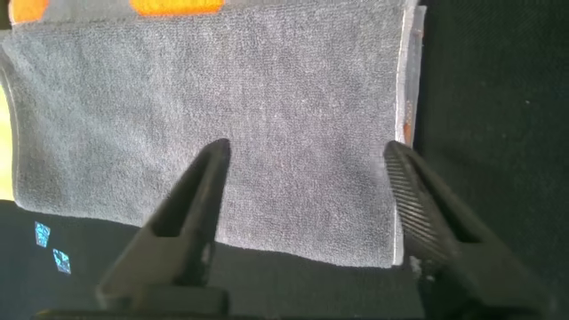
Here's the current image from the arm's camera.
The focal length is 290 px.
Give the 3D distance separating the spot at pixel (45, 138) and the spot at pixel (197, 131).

Roughly 16cm

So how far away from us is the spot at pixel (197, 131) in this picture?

Roughly 22cm

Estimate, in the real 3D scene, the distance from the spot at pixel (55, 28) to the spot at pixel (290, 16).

Roughly 20cm

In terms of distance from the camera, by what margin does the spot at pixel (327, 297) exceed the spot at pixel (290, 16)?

Roughly 5cm

